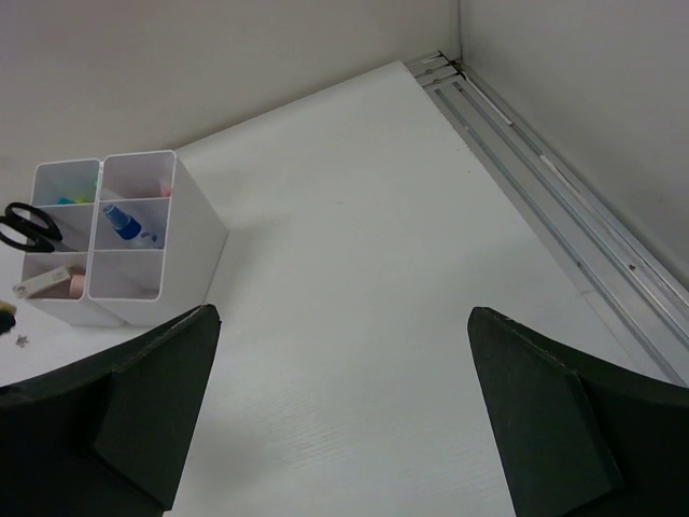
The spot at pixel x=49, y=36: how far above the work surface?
8.1 inches

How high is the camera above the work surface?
15.2 inches

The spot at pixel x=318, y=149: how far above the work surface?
0.0 inches

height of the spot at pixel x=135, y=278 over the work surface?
1.2 inches

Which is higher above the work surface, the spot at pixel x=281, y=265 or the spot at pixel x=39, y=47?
The spot at pixel x=39, y=47

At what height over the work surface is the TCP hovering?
10.0 inches

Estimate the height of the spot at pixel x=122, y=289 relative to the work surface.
1.3 inches

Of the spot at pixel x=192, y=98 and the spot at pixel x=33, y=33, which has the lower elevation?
The spot at pixel x=192, y=98

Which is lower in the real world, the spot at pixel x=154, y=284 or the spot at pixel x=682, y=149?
The spot at pixel x=154, y=284

